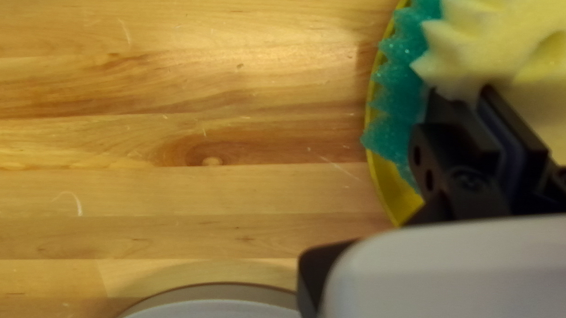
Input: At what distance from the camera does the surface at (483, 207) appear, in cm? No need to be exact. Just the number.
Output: 10
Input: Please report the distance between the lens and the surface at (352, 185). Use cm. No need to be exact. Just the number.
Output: 28
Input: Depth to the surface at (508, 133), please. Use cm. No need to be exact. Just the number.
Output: 12
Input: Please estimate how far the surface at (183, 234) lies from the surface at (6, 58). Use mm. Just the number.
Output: 142
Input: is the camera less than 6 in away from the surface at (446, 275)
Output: Yes.
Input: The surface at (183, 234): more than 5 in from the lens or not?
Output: Yes.
